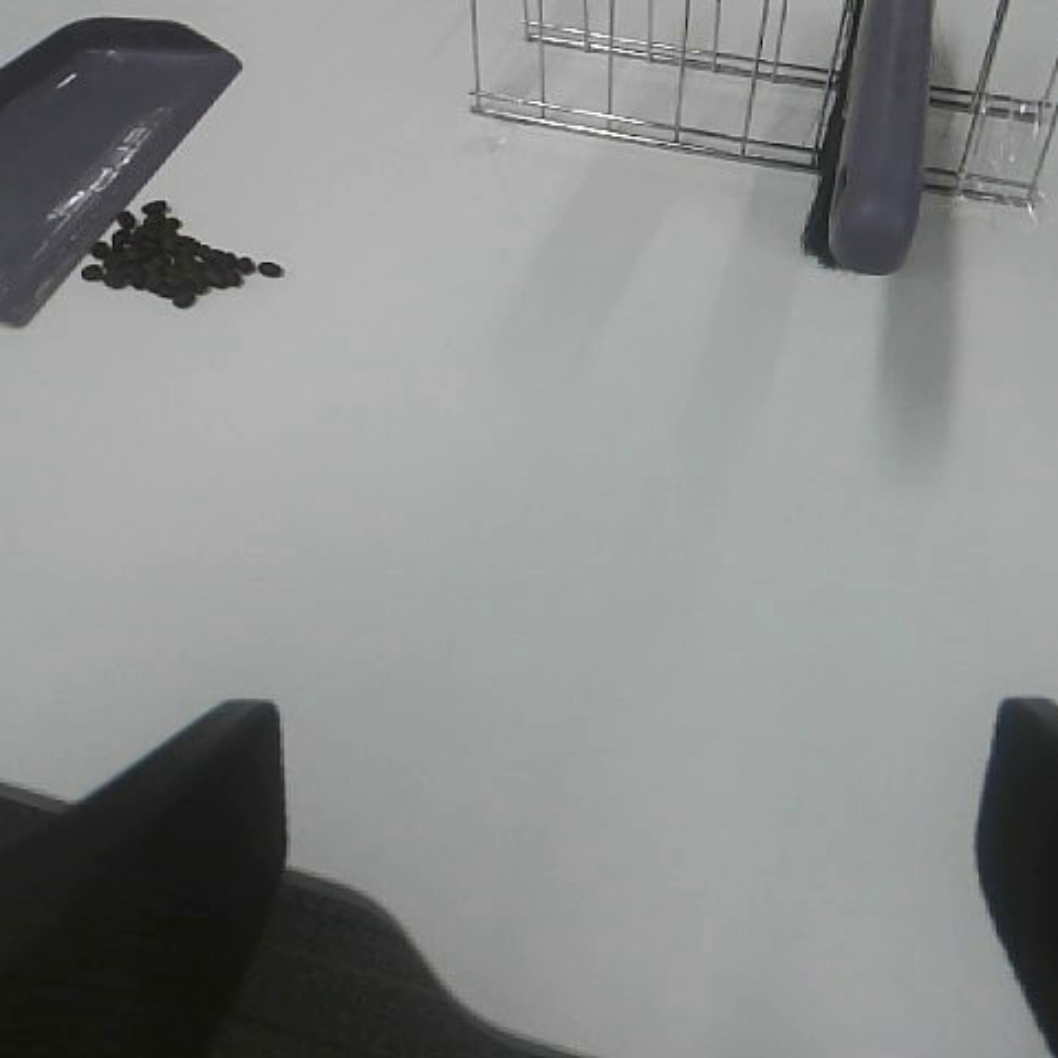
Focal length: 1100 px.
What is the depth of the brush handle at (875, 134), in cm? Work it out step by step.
True size ≈ 2.8 cm
Edge pixels: (843, 132), (925, 139)
Size in pixels = √((925 - 843)² + (139 - 132)²) = 82 px
Depth = focal length × true size / size in pixels = 1100 × 2.8 / 82 = 37.6 cm
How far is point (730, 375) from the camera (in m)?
0.48
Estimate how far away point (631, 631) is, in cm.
40.1
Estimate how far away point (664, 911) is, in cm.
34.1
